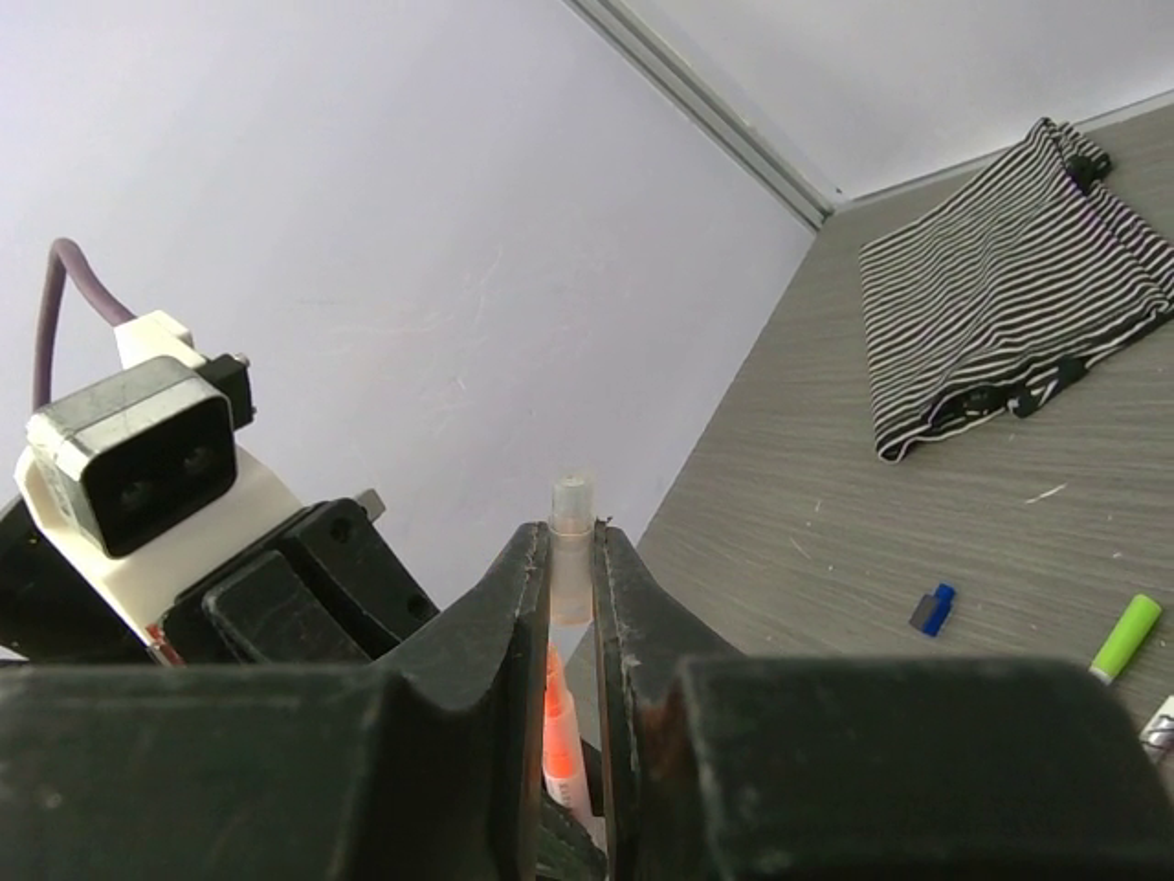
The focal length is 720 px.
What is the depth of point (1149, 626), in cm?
34.2
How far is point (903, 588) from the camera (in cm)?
48.1
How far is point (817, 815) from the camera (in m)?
0.03
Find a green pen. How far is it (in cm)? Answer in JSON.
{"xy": [1123, 635], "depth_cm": 34.5}
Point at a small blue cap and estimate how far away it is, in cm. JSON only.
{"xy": [936, 608], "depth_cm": 44.2}
